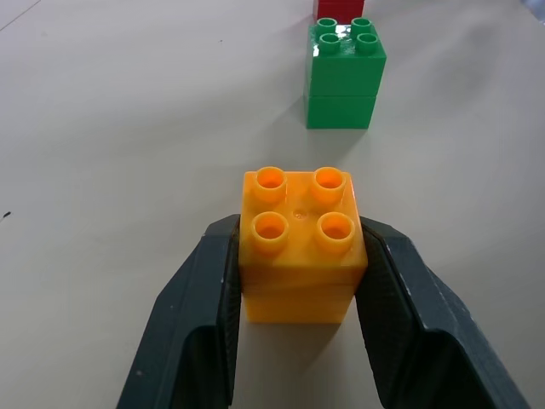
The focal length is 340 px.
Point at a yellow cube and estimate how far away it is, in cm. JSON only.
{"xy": [300, 256], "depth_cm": 7.9}
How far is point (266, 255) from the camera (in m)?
0.08
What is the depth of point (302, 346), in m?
0.10
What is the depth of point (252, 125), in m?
0.18
